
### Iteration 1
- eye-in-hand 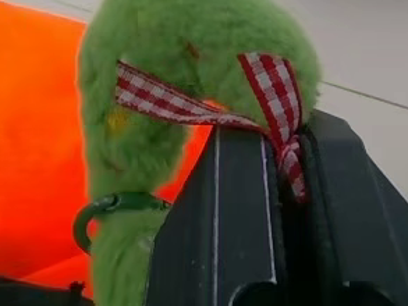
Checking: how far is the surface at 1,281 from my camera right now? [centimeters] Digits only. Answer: 16.9
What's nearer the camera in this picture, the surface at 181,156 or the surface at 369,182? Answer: surface at 369,182
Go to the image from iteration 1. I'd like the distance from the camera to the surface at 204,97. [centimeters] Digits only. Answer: 9.5

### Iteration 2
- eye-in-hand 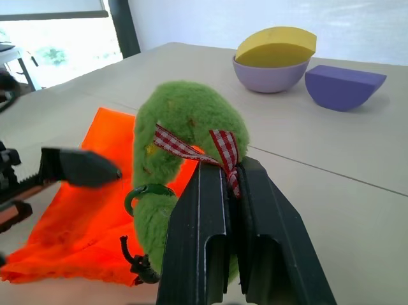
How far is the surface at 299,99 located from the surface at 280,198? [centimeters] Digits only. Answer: 39.1
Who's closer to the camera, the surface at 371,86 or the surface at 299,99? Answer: surface at 371,86

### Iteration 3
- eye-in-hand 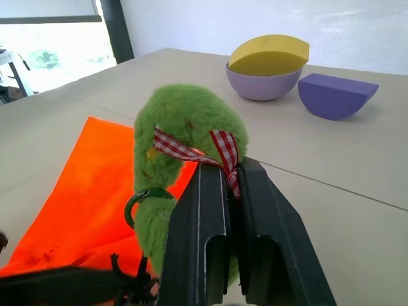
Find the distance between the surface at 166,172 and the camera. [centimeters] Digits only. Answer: 10.4
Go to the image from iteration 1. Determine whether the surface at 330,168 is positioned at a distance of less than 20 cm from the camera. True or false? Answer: true
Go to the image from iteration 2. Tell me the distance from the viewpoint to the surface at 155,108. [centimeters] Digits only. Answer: 10.2
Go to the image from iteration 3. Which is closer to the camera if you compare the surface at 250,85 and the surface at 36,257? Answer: surface at 36,257
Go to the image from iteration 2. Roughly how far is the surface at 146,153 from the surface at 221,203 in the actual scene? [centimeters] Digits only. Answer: 5.2
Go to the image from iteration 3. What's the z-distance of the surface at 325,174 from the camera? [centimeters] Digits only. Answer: 27.9
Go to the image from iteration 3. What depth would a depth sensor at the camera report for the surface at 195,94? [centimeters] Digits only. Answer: 9.5
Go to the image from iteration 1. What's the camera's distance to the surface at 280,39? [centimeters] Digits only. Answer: 8.8
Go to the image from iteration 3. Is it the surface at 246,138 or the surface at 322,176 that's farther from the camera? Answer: surface at 322,176
